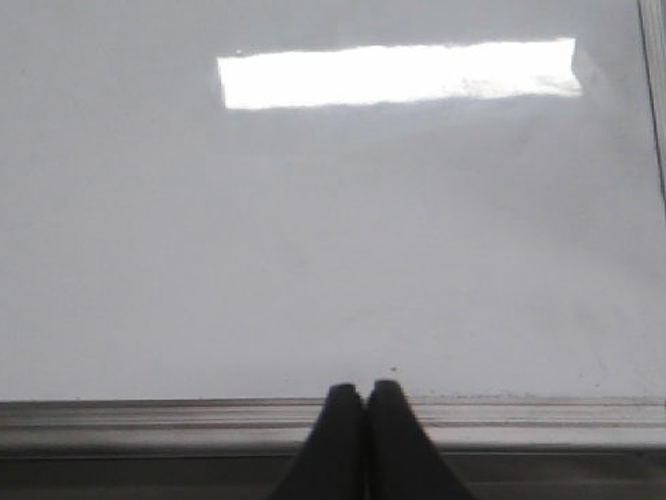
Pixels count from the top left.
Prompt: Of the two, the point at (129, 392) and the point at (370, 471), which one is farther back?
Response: the point at (129, 392)

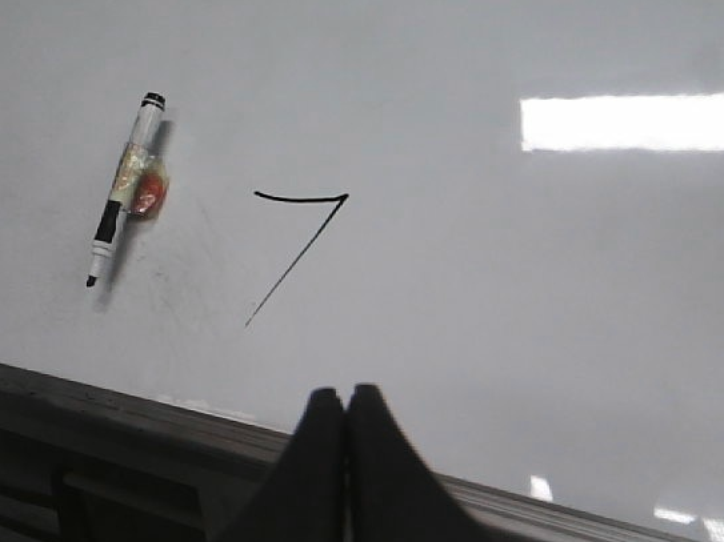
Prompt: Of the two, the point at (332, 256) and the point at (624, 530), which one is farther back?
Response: the point at (332, 256)

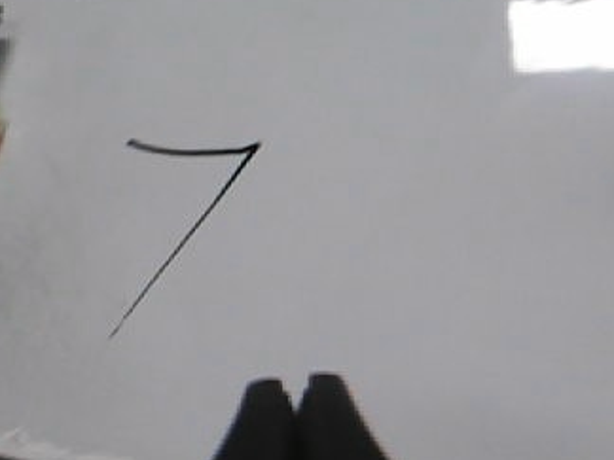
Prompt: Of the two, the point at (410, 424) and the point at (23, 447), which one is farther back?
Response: the point at (23, 447)

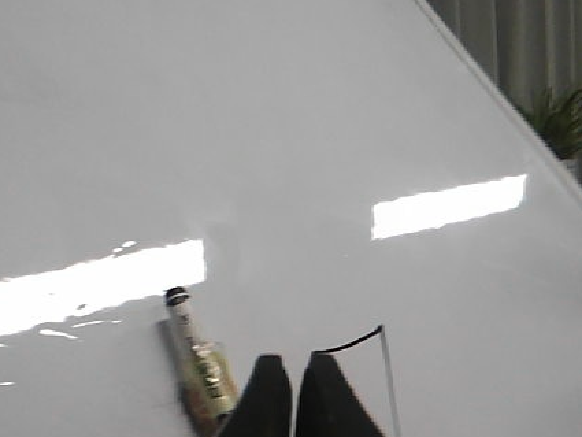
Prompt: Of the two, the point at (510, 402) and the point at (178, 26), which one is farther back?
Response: the point at (178, 26)

